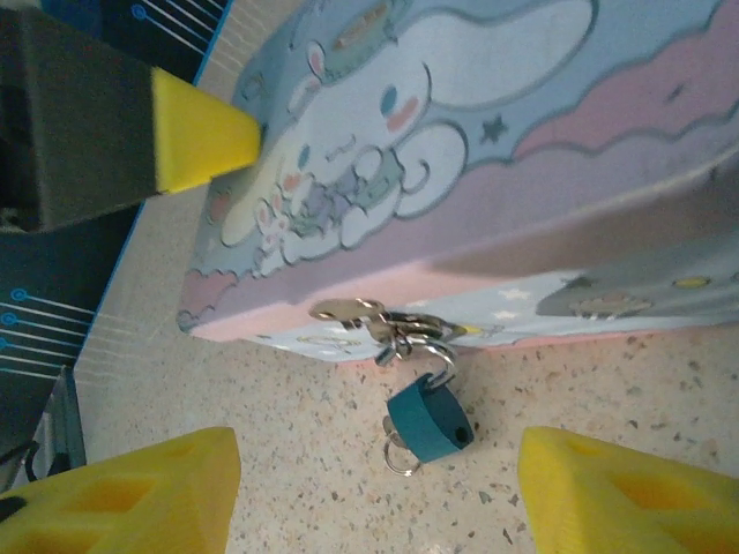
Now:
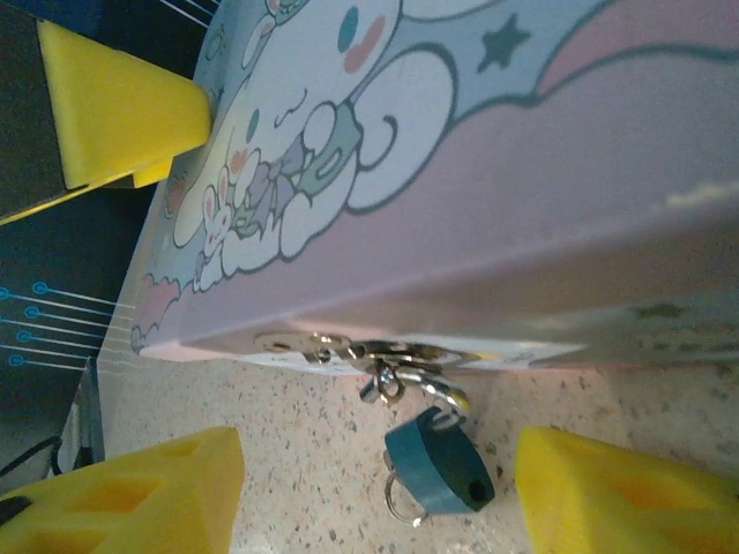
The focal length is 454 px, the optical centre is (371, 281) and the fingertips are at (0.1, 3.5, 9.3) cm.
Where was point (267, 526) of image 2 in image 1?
[270, 498]
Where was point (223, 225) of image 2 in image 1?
[281, 228]
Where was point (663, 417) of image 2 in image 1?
[592, 374]
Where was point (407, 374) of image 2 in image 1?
[415, 338]
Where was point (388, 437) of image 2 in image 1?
[390, 402]
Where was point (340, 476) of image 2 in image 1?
[341, 446]
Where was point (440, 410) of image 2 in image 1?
[433, 374]
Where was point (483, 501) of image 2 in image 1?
[465, 442]
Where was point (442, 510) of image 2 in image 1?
[433, 456]
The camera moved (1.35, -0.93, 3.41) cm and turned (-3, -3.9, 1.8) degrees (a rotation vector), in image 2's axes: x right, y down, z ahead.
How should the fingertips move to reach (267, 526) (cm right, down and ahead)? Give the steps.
In image 1: (270, 498)
Lens distortion: small
Without the rotation = (270, 498) rotated by (3, 3.9, -1.8) degrees = (310, 470)
Disparity in y = 470 - 526 = -56 px
Pixels from centre = 470 - 281 = 189 px
Depth = (focal length · move down - pixels from centre · move ahead) / disparity = (454 · (-0.93) - 189 · 3.41) / (-56) = (-422.22 - 644.49) / (-56) = -1066.71 / (-56) = 19.0 cm
Right of the camera = (x - centre x) · depth / focal length = (267 - 371) · 19.0 / 454 = -4.4 cm
Down from the camera = (y - centre y) · depth / focal length = (526 - 281) · 19.0 / 454 = 10.3 cm
From the fingertips = (right, down, depth) - fingertips = (-4.4, 10.3, 19.0) - (0.1, 3.5, 9.3) = (-4.5, 6.8, 9.7) cm
Between the fingers? no
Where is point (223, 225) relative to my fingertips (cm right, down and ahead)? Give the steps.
In image 1: (281, 228)
Lens distortion: small
Without the rotation = (281, 228) rotated by (3, 3.9, -1.8) degrees = (310, 207)
Disparity in x = 310 - 223 = 87 px
Pixels from centre = 310 - 371 = -61 px
Depth = (focal length · move right - pixels from centre · move ahead) / disparity = (454 · 1.35 - (-61) · 3.41) / 87 = (612.9 - (-208.01)) / 87 = 820.91 / 87 = 9.4 cm
Right of the camera = (x - centre x) · depth / focal length = (223 - 371) · 9.4 / 454 = -3.1 cm
Down from the camera = (y - centre y) · depth / focal length = (225 - 281) · 9.4 / 454 = -1.2 cm
From the fingertips = (right, down, depth) - fingertips = (-3.1, -1.2, 9.4) - (0.1, 3.5, 9.3) = (-3.2, -4.7, 0.1) cm
Between the fingers? no
